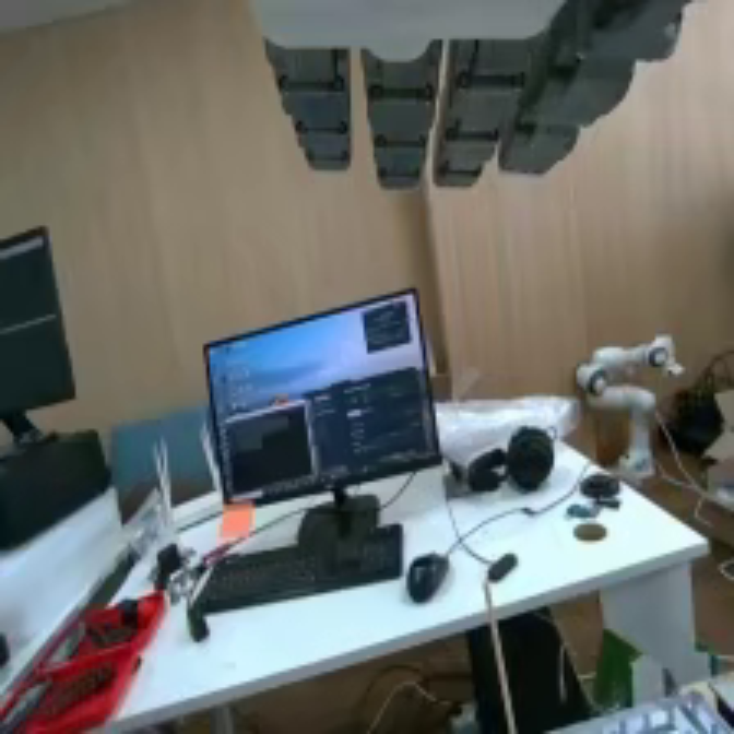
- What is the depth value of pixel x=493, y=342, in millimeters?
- Around 2652 millimeters
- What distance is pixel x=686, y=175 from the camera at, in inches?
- Around 106.0 inches
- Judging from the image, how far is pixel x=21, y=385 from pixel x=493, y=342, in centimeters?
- Around 222.0 centimeters
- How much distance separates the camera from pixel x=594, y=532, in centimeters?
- Around 85.2 centimeters
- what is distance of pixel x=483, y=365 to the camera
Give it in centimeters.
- Around 265.6 centimeters
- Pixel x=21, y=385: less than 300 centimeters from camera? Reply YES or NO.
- YES
